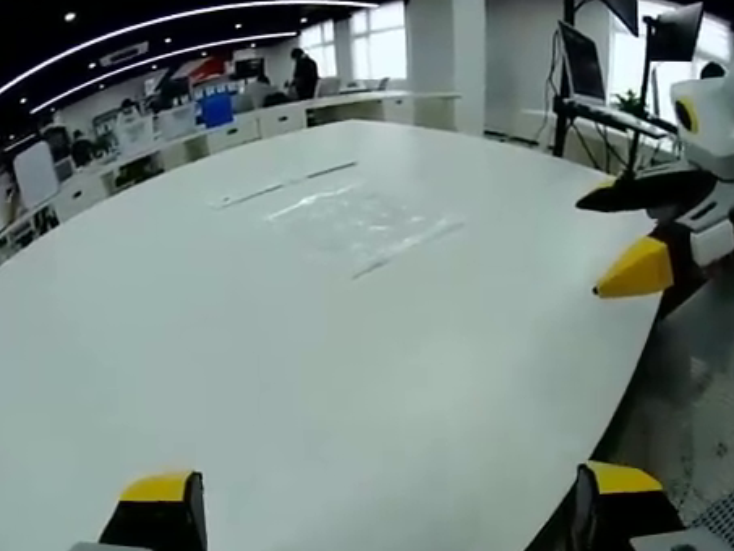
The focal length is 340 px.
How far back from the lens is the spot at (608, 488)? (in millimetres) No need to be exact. 64
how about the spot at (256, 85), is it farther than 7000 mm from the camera No
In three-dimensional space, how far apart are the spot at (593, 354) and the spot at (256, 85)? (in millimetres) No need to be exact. 4901
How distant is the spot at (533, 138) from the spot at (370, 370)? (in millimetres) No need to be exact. 4908
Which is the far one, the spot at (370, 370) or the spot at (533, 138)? spot at (533, 138)
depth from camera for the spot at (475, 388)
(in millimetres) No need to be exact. 204
